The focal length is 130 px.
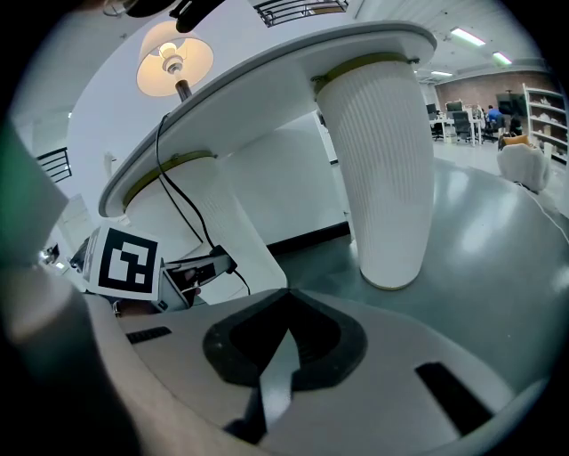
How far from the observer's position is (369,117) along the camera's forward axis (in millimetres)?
202

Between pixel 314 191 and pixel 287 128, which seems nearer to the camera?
pixel 287 128

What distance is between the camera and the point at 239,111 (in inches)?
9.87

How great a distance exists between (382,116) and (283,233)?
2.602 feet

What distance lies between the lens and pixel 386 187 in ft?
0.890

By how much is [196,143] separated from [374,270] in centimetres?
71.7

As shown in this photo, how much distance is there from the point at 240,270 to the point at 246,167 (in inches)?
21.73

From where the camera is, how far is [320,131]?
23.40 inches

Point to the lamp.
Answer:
(174, 61)

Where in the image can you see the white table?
(293, 76)

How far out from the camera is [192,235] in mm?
337

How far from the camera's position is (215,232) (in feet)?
1.277

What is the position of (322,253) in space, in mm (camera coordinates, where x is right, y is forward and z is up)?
(217, 798, -171)

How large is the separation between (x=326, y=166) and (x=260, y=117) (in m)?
0.440

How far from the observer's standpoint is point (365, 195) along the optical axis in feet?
1.053

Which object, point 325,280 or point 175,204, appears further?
point 325,280

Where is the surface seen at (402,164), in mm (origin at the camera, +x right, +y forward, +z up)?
(254, 226, 135)

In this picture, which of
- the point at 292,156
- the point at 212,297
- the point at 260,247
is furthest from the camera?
the point at 292,156

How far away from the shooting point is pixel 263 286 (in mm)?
532
